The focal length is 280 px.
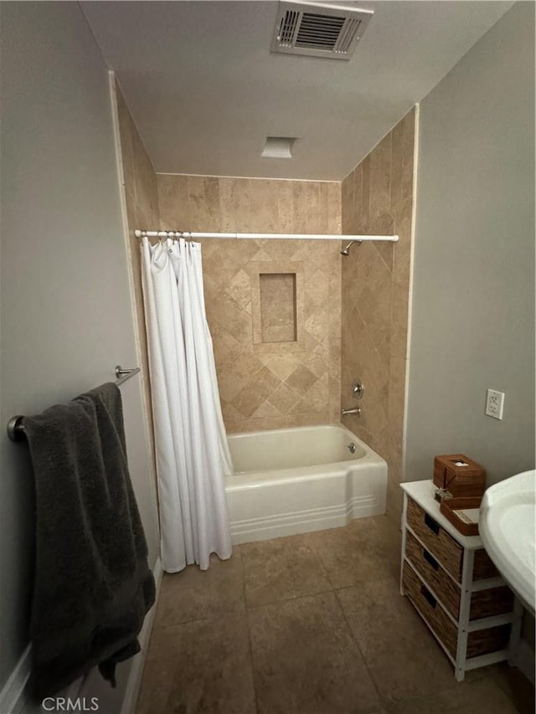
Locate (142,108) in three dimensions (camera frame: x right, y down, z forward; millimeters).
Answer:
(-650, -1291, 1428)

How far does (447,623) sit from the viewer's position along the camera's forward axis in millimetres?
1109

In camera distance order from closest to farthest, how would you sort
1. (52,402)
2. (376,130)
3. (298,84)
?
(52,402)
(298,84)
(376,130)

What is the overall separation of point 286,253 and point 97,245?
5.37 feet

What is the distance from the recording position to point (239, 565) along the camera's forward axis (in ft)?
5.29

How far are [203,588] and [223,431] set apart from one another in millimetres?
838

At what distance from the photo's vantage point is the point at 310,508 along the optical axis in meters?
1.84

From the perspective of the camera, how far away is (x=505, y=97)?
1.03 metres

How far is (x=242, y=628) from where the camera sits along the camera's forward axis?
1283 millimetres

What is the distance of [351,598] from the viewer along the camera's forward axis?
141cm

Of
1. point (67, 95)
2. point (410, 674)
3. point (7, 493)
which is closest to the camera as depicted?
point (7, 493)

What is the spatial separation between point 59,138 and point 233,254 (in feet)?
5.08

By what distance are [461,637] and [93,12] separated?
2654 mm

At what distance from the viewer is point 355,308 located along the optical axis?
7.38ft

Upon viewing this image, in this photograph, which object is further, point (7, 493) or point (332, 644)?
point (332, 644)

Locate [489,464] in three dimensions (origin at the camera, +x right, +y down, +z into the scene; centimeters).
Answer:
(93, 45, 115)

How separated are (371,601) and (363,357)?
57.8 inches

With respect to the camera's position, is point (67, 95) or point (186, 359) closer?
point (67, 95)

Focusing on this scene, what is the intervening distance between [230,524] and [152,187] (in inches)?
91.9

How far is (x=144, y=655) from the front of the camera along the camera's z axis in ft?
3.86

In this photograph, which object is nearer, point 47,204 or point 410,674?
point 47,204

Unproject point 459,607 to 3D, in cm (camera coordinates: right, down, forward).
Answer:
(73, 95, 104)

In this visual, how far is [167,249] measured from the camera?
144 cm
